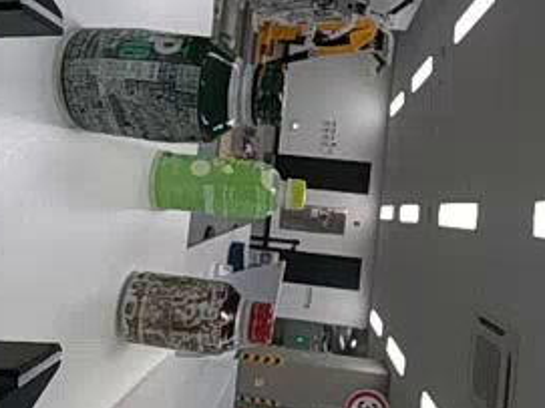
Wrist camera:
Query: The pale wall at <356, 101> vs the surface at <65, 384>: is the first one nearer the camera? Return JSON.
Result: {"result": false}
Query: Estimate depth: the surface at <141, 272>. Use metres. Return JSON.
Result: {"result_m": 0.404}
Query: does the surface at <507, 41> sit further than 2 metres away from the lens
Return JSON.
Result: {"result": true}
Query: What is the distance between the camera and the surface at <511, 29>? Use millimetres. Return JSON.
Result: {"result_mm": 3724}
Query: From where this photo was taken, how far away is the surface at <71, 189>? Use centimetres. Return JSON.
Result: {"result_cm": 28.2}
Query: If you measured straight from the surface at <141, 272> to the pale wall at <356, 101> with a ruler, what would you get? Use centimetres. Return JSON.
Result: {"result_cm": 791.0}
